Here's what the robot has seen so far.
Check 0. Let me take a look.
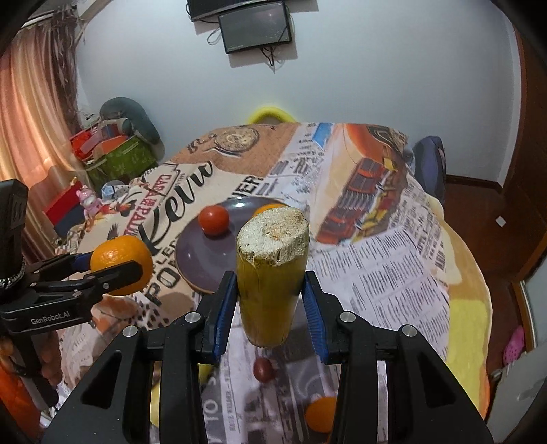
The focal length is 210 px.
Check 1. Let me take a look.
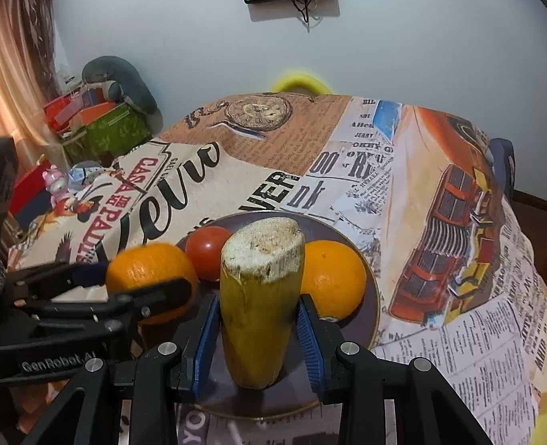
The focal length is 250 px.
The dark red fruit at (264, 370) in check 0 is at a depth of 170 mm.
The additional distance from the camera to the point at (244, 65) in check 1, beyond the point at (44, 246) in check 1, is 822 mm.
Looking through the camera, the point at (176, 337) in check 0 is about 64 mm away.
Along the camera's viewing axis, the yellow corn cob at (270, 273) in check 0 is 94 mm out.
